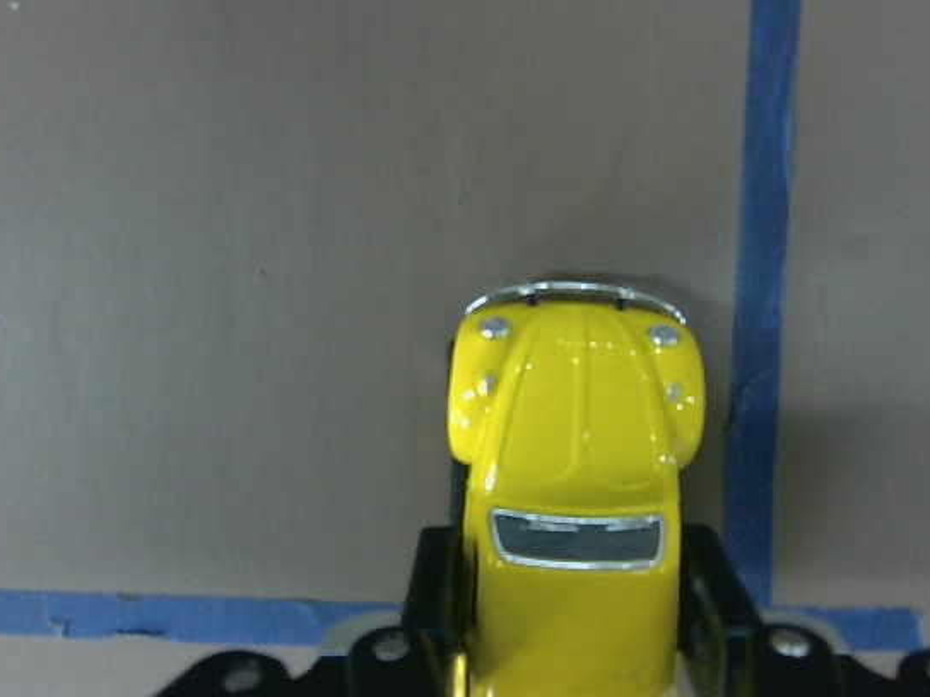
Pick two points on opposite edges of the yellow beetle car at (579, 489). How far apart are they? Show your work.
Real span ≈ 3.8 cm
Endpoints: (465, 489), (679, 489)
Span in the image = 679 − 465 = 214 px
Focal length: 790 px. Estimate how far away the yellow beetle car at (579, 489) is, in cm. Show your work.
Depth = focal length × real span / span in the image = 790 × 3.8 / 214 = 14.0 cm
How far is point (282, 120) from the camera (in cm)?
16.6
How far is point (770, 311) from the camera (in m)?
0.17
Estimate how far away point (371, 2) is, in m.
0.16
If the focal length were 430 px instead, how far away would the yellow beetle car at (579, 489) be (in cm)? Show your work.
Depth = focal length × real span / span in the image = 430 × 3.8 / 214 = 7.6 cm
